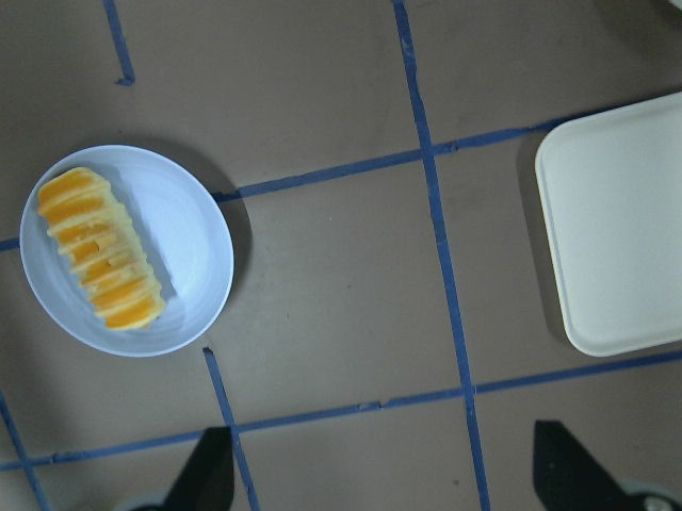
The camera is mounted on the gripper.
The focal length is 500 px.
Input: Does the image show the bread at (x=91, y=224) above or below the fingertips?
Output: above
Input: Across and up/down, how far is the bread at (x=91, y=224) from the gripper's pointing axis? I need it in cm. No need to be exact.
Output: left 23 cm / up 5 cm
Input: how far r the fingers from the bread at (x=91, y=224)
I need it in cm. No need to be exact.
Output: 37 cm
